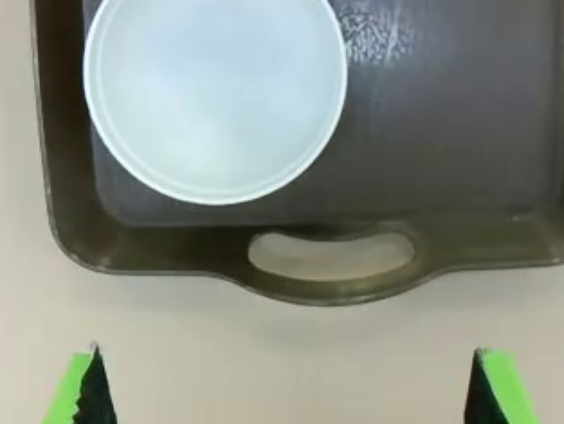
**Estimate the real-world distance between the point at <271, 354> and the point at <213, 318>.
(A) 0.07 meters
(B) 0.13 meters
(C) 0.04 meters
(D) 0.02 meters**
(C) 0.04 meters

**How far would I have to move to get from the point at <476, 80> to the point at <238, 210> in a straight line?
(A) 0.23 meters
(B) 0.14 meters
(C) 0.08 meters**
(B) 0.14 meters

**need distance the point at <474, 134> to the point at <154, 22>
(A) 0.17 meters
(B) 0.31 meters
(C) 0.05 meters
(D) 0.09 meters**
(A) 0.17 meters

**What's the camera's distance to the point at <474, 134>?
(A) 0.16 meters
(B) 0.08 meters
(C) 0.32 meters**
(C) 0.32 meters

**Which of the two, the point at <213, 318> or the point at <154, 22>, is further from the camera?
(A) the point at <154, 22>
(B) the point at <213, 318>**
(B) the point at <213, 318>

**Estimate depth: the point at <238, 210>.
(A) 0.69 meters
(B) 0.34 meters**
(B) 0.34 meters

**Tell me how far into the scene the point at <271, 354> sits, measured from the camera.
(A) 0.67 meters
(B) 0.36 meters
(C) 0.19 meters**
(B) 0.36 meters

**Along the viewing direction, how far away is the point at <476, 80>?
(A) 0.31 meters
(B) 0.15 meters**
(A) 0.31 meters

